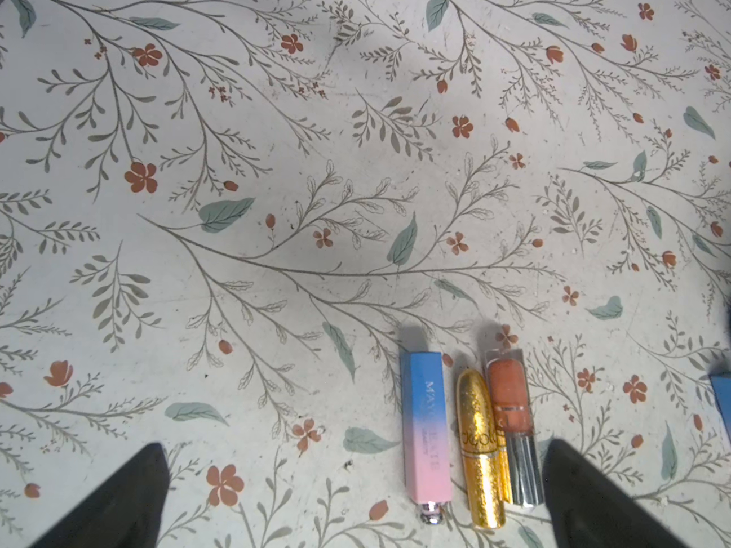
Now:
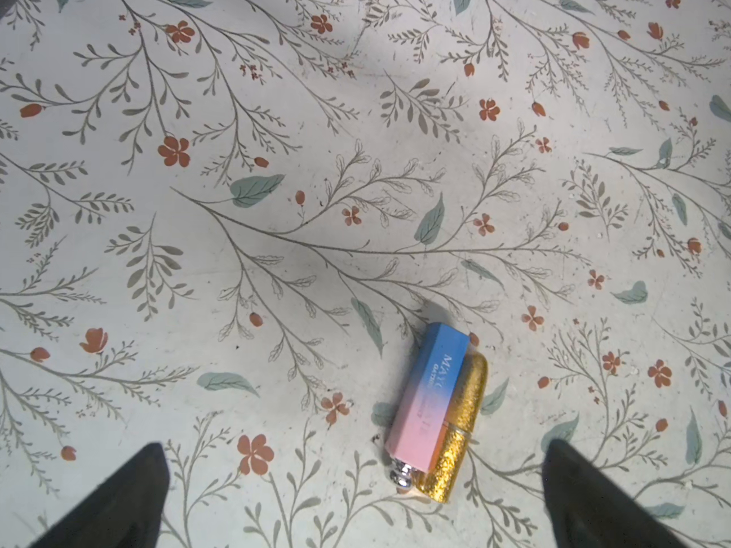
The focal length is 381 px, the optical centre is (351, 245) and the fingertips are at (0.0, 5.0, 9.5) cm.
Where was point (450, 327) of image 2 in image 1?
[425, 350]
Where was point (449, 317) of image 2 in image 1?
[423, 338]
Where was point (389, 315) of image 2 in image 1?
[362, 338]
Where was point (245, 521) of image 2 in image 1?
out of view
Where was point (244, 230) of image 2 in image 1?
[213, 256]
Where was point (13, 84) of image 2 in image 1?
out of view
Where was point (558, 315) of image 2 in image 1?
[532, 332]
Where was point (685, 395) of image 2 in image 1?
[660, 410]
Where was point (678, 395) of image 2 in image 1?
[653, 410]
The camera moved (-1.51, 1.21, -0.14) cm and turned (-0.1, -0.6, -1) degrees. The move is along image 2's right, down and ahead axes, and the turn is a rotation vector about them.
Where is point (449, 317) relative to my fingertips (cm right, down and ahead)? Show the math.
Match in image 1: (423, 338)
Lens distortion: small
Corrected for the turn = (423, 338) rotated by (0.1, 0.6, 1) degrees = (425, 339)
Shift in x = 425 − 449 = -24 px
Pixels from centre = 425 − 351 = 74 px
Depth = (focal length × move right − pixels from centre × move ahead) ÷ shift = (381 × (-1.51) − 74 × (-0.14)) ÷ (-24) = (-575.31 − (-10.36)) ÷ (-24) = -564.95 ÷ (-24) = 23.5 cm
Right of the camera ≈ 6.0 cm
Down from the camera ≈ 4.2 cm
Offset = (right, down, depth) − fingertips = (6.0, 4.2, 23.5) − (0.0, 5.0, 9.5) = (6.0, -0.8, 14.0) cm
Between the fingers? no
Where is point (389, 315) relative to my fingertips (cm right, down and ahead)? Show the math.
Match in image 1: (362, 338)
Lens distortion: small
Corrected for the turn = (362, 338) rotated by (0.1, 0.6, 1) degrees = (364, 338)
Shift in x = 364 − 389 = -25 px
Pixels from centre = 364 − 351 = 13 px
Depth = (focal length × move right − pixels from centre × move ahead) ÷ shift = (381 × (-1.51) − 13 × (-0.14)) ÷ (-25) = (-575.31 − (-1.82)) ÷ (-25) = -573.49 ÷ (-25) = 22.9 cm
Right of the camera ≈ 2.3 cm
Down from the camera ≈ 3.9 cm
Offset = (right, down, depth) − fingertips = (2.3, 3.9, 22.9) − (0.0, 5.0, 9.5) = (2.3, -1.1, 13.4) cm
Between the fingers? no
